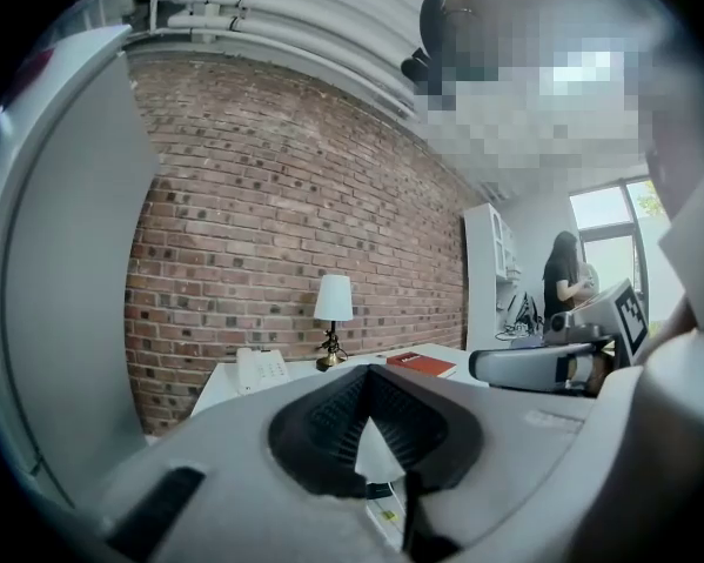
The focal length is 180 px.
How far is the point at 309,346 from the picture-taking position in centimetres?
79.0

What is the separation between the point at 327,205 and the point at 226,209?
478 mm

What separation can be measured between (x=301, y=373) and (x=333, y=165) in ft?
3.456

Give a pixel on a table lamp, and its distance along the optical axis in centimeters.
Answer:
(330,316), 66.9 centimeters

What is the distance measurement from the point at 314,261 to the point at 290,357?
17.97 inches

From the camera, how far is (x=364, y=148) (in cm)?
102.2

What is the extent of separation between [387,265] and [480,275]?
917 mm

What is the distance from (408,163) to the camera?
122.4cm

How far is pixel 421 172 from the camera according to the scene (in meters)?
1.298

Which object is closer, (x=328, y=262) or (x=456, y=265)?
(x=328, y=262)

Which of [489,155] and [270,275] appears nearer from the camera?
[270,275]

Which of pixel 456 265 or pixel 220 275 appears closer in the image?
pixel 220 275

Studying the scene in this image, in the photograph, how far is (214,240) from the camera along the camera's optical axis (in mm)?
621

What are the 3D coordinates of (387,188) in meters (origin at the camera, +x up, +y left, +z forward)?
(0.621, -0.230, 1.088)

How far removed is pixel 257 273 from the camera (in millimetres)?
705

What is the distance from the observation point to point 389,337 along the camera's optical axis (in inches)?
40.16

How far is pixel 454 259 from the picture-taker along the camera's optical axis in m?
1.428

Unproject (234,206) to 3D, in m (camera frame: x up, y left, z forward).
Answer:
(0.324, 0.511, 0.662)
